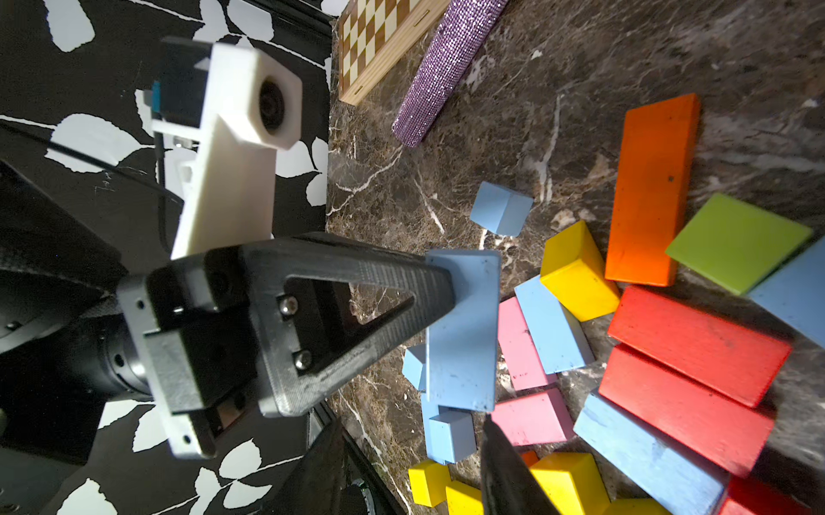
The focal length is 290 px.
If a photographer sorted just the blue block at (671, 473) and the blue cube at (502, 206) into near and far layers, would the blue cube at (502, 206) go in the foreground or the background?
the background
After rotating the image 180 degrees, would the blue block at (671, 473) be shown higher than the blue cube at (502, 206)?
yes
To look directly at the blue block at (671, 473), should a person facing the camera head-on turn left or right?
left
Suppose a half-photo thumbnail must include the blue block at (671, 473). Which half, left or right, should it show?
right
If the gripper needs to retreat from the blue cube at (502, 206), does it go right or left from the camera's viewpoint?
left
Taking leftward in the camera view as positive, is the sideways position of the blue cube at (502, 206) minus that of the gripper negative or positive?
negative
